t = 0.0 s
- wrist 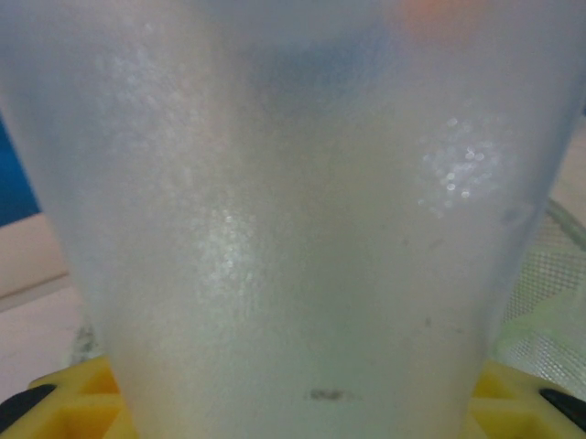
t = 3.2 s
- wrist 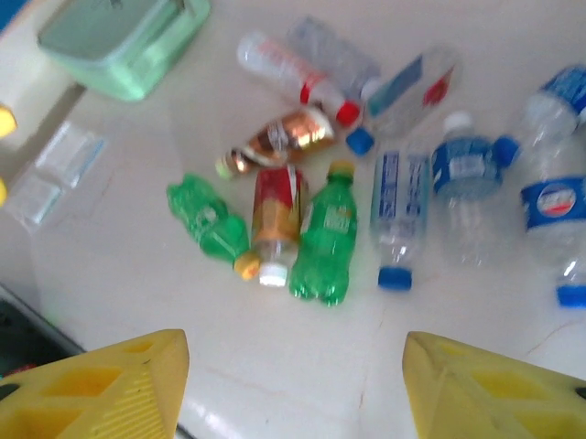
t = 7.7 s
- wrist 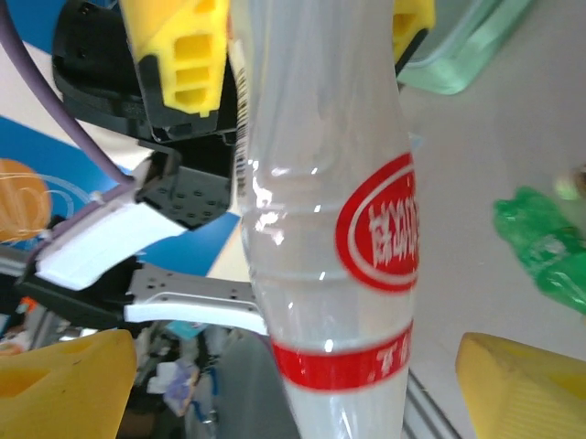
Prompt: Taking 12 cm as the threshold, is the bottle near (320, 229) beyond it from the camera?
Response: no

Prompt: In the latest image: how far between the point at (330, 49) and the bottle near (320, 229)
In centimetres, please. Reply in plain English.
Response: Around 4.0 cm.

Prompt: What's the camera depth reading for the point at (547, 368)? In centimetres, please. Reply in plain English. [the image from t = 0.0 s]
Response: I'd say 17.4 cm.

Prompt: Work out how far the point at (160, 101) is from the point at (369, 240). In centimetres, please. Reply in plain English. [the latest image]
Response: Around 7.8 cm, point to point.

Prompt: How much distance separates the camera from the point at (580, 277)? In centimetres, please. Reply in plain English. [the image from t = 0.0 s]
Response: 16.3 cm, roughly.

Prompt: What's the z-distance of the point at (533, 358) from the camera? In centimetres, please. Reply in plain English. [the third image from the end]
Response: The depth is 18.3 cm.

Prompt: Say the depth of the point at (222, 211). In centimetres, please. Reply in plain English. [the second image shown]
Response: Around 41.8 cm.

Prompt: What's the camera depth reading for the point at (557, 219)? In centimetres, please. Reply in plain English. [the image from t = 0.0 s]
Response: It's roughly 16.9 cm from the lens.

